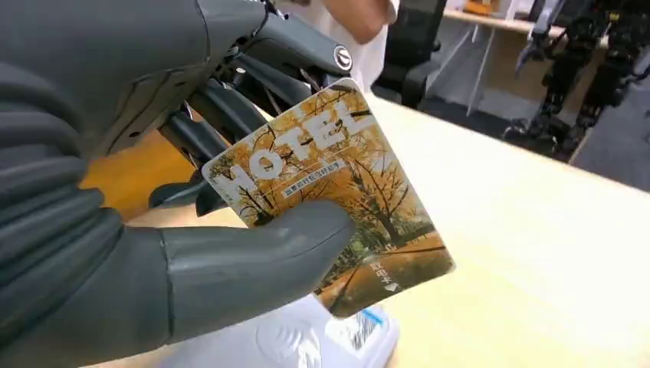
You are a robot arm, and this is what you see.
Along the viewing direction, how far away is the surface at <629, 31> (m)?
~1.77 meters

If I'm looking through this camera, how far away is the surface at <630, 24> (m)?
~1.75 meters

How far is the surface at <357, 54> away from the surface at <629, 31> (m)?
~1.91 meters

